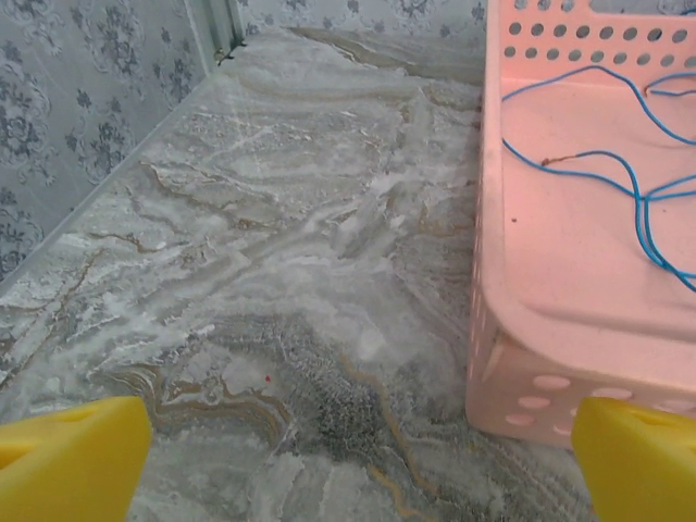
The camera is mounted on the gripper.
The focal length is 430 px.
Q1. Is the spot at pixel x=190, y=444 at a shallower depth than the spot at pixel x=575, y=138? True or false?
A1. True.

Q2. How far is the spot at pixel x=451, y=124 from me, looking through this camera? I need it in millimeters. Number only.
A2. 287

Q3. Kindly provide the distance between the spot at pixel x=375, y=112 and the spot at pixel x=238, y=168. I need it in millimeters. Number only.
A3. 106

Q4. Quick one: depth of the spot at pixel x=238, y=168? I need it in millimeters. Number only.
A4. 265

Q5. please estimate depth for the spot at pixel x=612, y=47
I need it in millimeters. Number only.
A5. 280

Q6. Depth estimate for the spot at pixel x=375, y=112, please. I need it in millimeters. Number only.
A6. 302

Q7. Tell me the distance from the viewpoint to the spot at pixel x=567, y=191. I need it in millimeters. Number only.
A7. 232

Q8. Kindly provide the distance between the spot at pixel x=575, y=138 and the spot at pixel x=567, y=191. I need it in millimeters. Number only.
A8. 53

